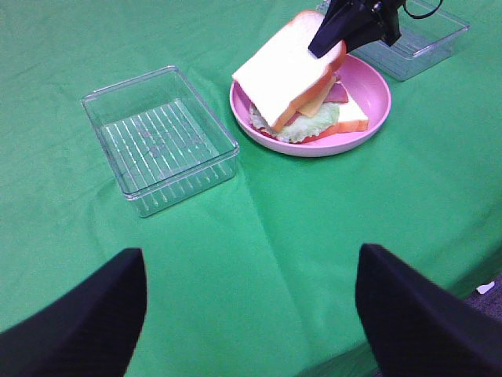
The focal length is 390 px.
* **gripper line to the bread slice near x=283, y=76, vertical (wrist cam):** 1.3 centimeters up.
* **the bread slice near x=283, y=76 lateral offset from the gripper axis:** 4.7 centimeters right.
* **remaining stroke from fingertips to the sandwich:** 36.3 centimeters.
